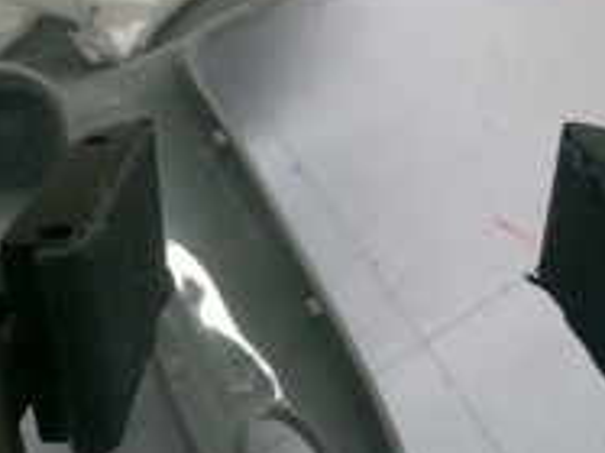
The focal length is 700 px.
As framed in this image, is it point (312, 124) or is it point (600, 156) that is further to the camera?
point (312, 124)

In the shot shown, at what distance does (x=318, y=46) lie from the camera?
0.18 meters

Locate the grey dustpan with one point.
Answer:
(276, 338)

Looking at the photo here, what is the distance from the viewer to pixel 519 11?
0.21 meters

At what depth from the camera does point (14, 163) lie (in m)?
0.14

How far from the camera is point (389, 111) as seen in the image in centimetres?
17.4

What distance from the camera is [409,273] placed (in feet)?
0.50

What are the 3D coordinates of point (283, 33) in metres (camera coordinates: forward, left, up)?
(0.175, 0.005, 0.048)

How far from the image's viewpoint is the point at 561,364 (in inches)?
6.03

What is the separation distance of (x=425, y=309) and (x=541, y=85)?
81 millimetres

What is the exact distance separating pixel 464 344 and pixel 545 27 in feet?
0.35

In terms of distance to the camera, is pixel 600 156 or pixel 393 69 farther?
pixel 393 69

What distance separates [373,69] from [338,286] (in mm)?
62

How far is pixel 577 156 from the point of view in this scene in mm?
99

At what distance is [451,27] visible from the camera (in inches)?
7.65

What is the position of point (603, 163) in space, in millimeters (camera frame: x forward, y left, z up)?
(94, -41, 9)

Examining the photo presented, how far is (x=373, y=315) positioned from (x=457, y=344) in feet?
0.06
